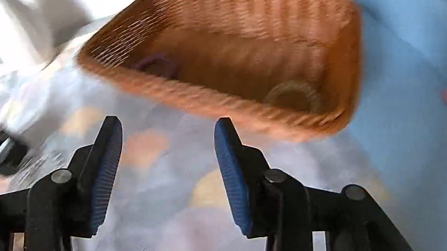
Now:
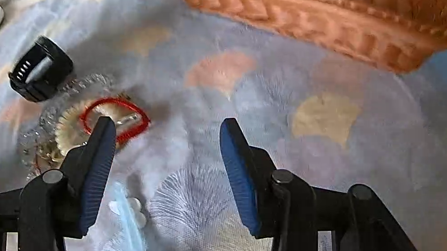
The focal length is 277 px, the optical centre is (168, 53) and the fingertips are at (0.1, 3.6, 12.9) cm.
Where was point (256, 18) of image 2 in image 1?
[172, 102]
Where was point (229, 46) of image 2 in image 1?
[150, 128]
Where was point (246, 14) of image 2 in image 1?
[164, 99]
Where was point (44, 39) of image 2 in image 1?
[3, 125]
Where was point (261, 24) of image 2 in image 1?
[178, 105]
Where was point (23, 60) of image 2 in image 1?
out of view
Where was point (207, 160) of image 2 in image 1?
[128, 227]
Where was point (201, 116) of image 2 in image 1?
[125, 191]
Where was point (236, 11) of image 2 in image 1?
[156, 97]
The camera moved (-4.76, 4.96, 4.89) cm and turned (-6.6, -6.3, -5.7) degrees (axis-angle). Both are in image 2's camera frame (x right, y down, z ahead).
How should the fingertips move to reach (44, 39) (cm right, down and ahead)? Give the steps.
Same point in image 1: (3, 125)
Lens distortion: too large to triangulate
Depth ≈ 25.8 cm
Right of the camera ≈ -12.5 cm
Down from the camera ≈ -1.4 cm
Offset = (right, down, depth) - fingertips = (-12.5, -1.4, 25.8) - (0.1, 3.6, 12.9) = (-12.6, -5.0, 12.9) cm
Would closing now pinch that exact spot? no
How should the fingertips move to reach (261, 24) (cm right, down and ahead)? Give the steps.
Same point in image 1: (178, 105)
Lens distortion: too large to triangulate
Depth ≈ 23.7 cm
Right of the camera ≈ 8.3 cm
Down from the camera ≈ -2.6 cm
Offset = (right, down, depth) - fingertips = (8.3, -2.6, 23.7) - (0.1, 3.6, 12.9) = (8.2, -6.2, 10.8) cm
Would closing now pinch that exact spot? no
